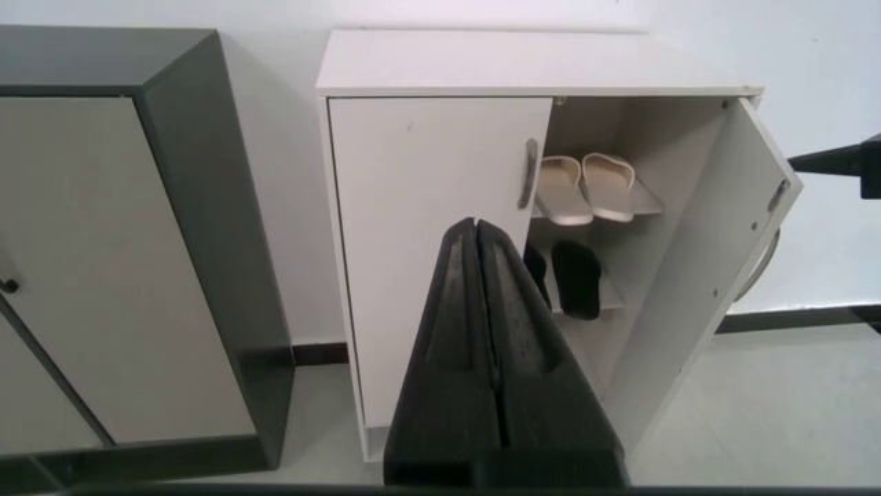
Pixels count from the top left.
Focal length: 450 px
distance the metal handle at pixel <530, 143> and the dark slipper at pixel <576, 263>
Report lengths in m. 0.405m.
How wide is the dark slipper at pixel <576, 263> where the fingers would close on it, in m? 0.082m.
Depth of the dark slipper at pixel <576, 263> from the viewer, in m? 0.914m.
